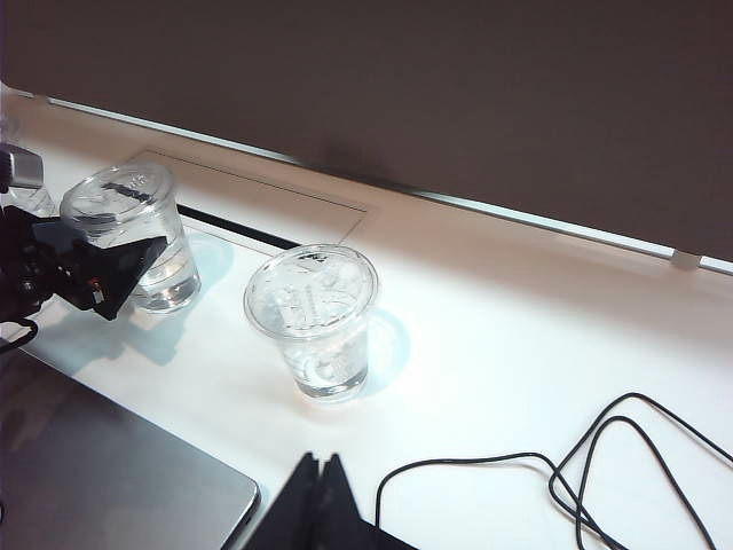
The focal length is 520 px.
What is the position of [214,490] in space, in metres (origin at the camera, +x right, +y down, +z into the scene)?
(-0.108, 0.148, 0.357)

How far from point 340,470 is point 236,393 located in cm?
12.1

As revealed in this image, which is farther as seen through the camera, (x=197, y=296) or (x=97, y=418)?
(x=197, y=296)

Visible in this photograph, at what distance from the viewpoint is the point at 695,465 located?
0.358m

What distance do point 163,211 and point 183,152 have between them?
35.1cm

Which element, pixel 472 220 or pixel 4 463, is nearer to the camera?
pixel 4 463

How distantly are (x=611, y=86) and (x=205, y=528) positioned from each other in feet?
1.408

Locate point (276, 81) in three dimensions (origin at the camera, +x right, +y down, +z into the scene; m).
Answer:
(-0.109, -0.215, 0.588)

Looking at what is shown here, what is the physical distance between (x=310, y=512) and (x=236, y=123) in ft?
2.167

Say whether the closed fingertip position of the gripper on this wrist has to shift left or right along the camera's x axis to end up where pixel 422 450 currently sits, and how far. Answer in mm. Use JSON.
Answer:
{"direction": "right", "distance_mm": 45}

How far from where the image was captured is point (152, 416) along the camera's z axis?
1.416 ft

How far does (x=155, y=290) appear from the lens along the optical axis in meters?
0.493

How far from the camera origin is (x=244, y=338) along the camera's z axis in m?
0.484

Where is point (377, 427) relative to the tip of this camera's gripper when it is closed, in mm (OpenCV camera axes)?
(12, 82, 307)

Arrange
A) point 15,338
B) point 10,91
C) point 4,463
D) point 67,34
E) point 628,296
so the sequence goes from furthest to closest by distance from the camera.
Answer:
point 10,91 → point 67,34 → point 15,338 → point 628,296 → point 4,463

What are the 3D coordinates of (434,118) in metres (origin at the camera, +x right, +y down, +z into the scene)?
(0.060, -0.152, 0.511)

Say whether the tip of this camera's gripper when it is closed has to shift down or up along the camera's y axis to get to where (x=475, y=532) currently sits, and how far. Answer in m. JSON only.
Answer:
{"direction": "down", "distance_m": 0.132}

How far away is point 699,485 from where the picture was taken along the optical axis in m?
0.348

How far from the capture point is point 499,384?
42.1 cm

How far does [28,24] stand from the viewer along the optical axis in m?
0.769

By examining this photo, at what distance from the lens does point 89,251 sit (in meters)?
0.402

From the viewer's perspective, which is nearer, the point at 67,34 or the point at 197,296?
the point at 197,296

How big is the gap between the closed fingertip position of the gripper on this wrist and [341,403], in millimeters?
334

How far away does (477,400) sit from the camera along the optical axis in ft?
1.352

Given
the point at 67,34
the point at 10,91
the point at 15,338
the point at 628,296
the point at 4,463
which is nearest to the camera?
the point at 4,463

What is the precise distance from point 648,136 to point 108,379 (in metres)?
0.500

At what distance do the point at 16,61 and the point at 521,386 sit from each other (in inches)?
37.69
